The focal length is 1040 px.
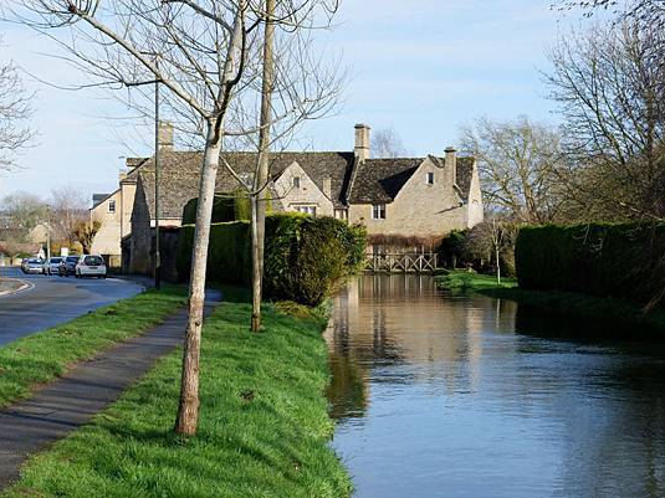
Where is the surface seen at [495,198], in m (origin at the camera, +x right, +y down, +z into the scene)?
(12.12, -3.79, 77.66)

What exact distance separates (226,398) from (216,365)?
3.25 m

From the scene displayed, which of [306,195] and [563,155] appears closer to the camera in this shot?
[563,155]

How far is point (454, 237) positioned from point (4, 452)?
69.1 metres

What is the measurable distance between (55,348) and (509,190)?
62073 millimetres

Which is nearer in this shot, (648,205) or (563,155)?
(648,205)

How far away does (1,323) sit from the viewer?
952 inches

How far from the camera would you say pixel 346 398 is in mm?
17329

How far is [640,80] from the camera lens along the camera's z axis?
89.1 feet

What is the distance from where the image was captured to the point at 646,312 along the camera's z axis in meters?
31.9

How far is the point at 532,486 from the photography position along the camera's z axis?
11.7 meters

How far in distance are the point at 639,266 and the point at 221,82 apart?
23.9 m

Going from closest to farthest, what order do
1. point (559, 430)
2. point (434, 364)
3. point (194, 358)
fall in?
1. point (194, 358)
2. point (559, 430)
3. point (434, 364)

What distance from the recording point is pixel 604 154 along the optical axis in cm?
3897

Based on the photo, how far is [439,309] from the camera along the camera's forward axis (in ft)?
126

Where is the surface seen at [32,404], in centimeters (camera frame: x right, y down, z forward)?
(-340, 177, 1184)

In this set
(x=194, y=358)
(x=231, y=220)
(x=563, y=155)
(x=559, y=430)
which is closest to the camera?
(x=194, y=358)

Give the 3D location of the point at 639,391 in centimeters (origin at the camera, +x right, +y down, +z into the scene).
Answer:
(544, 253, 1850)

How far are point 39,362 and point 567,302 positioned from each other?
28417 mm

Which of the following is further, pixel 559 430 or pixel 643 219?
pixel 643 219

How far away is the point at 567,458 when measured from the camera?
13.1m

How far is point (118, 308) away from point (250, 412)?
1572 centimetres

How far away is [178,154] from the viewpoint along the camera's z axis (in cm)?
5629
